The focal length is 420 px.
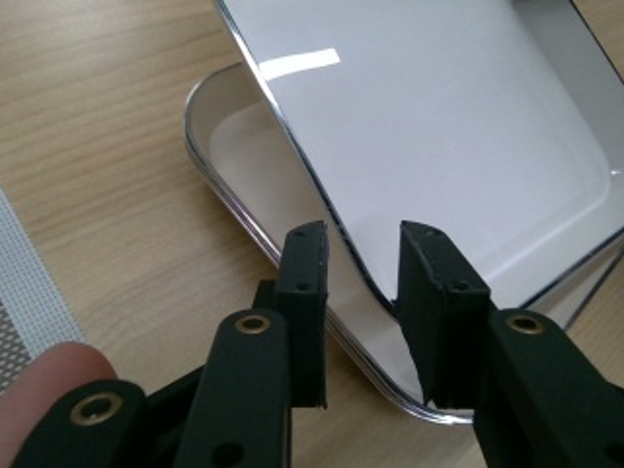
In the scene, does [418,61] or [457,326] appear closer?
[457,326]

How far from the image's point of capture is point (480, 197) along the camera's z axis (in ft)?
0.56

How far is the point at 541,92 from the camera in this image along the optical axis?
19.1cm

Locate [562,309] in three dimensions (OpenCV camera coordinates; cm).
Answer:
(10.5, 3.1, 17.2)

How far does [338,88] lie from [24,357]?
132 mm

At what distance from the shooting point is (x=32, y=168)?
153 millimetres

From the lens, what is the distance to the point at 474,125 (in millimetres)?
175

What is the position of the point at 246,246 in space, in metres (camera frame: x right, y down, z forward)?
(-0.024, 0.005, 0.156)

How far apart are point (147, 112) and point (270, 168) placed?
0.06 meters

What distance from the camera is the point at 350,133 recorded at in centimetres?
15.2

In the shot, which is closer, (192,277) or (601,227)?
(192,277)

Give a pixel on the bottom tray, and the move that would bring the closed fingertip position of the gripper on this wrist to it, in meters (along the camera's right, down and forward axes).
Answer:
(234,158), offset (-0.043, -0.037, 0.054)

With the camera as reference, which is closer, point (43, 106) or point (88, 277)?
point (88, 277)

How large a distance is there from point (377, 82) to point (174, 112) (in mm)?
84

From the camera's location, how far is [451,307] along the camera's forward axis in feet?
0.23

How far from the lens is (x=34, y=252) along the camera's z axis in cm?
13.9

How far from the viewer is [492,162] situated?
0.574 feet

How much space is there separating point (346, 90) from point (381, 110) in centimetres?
1.6
